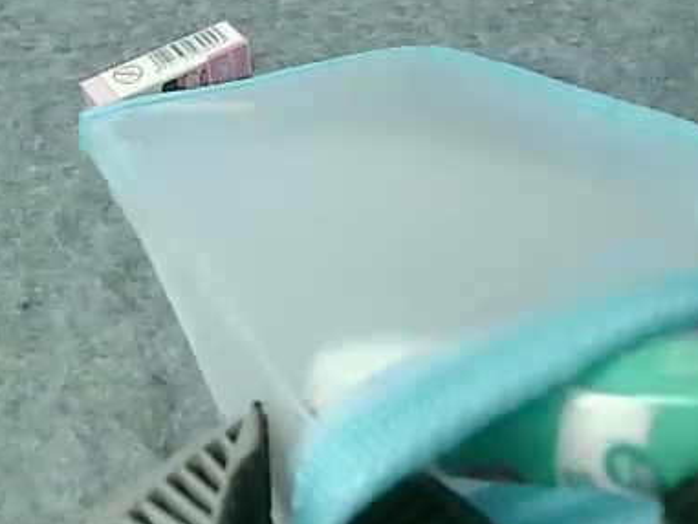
Report the depth value at point (x=570, y=402). -> 9.8 cm
I want to know how far point (x=493, y=405) is from the camera. -> 9.7 cm
depth from camera for point (x=239, y=451) -> 11.2 cm
Estimate how far from the lens point (x=574, y=383) is. -> 10.0 cm
Determine the distance from point (x=649, y=477) to point (x=493, y=405). -> 2.0 cm
distance from camera to point (x=662, y=405)? -> 9.4 cm
Find the distance between point (x=649, y=477) and the camera. -> 9.7 cm
